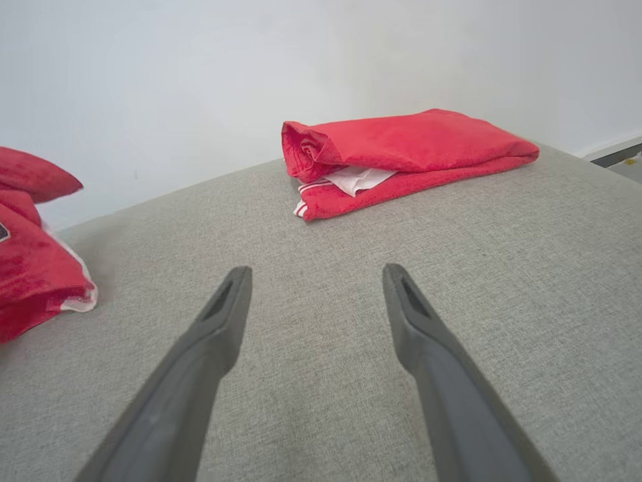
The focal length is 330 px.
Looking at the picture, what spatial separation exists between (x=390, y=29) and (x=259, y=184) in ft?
1.21

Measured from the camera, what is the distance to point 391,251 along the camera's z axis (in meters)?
0.23

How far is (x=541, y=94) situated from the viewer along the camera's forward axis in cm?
63.6

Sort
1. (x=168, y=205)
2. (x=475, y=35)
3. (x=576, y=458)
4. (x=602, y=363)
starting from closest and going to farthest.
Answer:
(x=576, y=458), (x=602, y=363), (x=168, y=205), (x=475, y=35)

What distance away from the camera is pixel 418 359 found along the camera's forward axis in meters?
0.08

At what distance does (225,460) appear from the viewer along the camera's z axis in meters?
0.15

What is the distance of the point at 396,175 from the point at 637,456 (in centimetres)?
22.6

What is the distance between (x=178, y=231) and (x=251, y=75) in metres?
0.32

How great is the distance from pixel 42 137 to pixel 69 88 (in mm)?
89

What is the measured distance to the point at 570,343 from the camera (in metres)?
0.15

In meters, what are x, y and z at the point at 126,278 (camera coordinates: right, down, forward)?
(-0.156, 0.030, 0.265)

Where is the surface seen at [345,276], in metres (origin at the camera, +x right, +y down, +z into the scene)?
(0.016, 0.023, 0.218)

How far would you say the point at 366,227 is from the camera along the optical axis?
0.25 metres

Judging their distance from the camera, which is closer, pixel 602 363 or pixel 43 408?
pixel 602 363

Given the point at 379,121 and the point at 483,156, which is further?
the point at 379,121

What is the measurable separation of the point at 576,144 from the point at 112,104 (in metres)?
0.92

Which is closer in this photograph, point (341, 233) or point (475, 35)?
point (341, 233)

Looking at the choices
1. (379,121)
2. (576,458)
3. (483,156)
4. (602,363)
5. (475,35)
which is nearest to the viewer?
(576,458)

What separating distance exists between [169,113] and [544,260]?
536 millimetres

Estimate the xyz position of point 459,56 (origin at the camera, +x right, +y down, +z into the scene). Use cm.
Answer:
(24.5, -32.6, 56.8)

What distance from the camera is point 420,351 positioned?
3.14 inches

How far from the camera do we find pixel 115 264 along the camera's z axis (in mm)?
287

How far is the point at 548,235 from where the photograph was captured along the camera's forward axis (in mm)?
212
